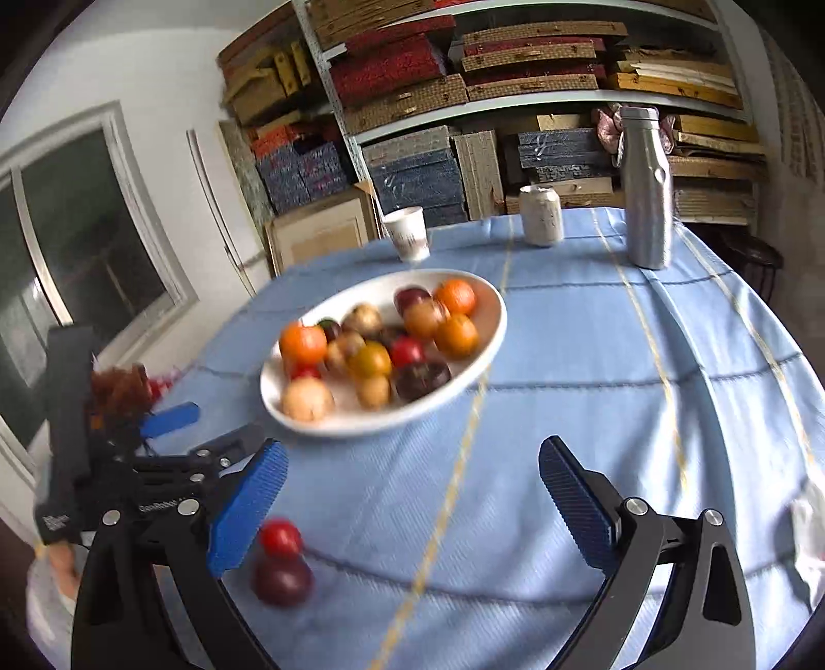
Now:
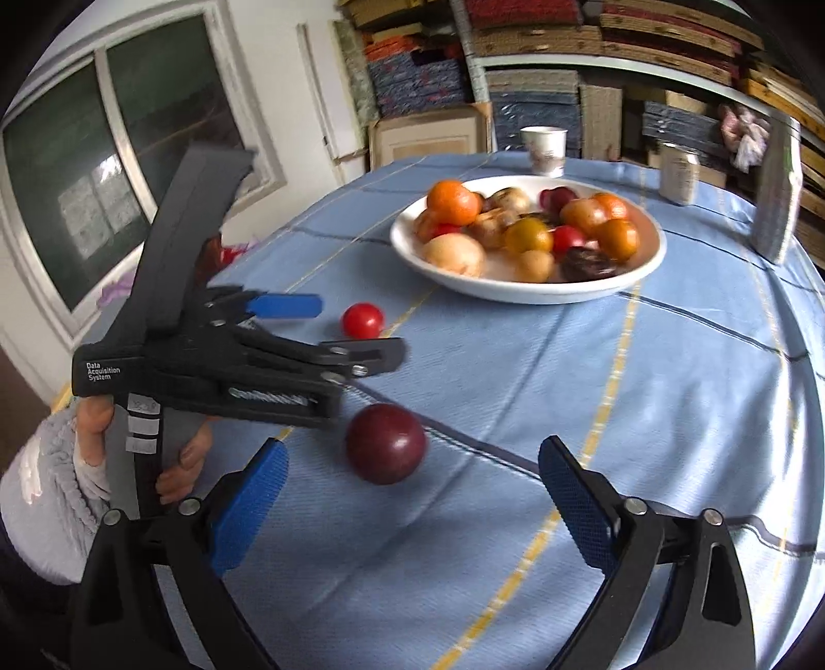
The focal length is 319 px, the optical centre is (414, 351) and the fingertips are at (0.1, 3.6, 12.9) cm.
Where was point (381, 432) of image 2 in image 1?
[274, 573]
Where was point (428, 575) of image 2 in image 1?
[318, 663]
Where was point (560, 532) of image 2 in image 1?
[409, 627]
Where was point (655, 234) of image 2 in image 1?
[498, 312]
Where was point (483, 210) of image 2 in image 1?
[332, 338]
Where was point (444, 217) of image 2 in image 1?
[296, 359]
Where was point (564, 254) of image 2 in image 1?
[399, 373]
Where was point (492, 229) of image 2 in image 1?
[339, 360]
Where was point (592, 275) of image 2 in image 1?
[423, 391]
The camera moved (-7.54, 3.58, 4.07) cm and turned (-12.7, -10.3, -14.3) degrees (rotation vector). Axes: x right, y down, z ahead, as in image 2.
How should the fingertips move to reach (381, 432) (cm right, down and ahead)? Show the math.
Same point in image 1: (274, 573)
Lens distortion: too large to triangulate
Estimated depth ≈ 13.5 cm
Right of the camera = (x − centre x) × depth ÷ focal length = (381 − 414) × 13.5 ÷ 319 = -1.4 cm
Down from the camera = (y − centre y) × depth ÷ focal length = (432 − 351) × 13.5 ÷ 319 = 3.4 cm
From the fingertips = (right, down, depth) − fingertips = (-1.4, 3.4, 13.5) − (0.1, 3.6, 12.9) = (-1.5, -0.2, 0.6) cm
Is that point where the fingertips would close? maybe
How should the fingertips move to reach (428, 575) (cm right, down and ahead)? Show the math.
Same point in image 1: (318, 663)
Lens distortion: too large to triangulate
Estimated depth ≈ 11.3 cm
Right of the camera ≈ 0.6 cm
Down from the camera ≈ 9.7 cm
From the fingertips = (right, down, depth) − fingertips = (0.6, 9.7, 11.3) − (0.1, 3.6, 12.9) = (0.5, 6.1, -1.6) cm
Is that point where the fingertips would close? no
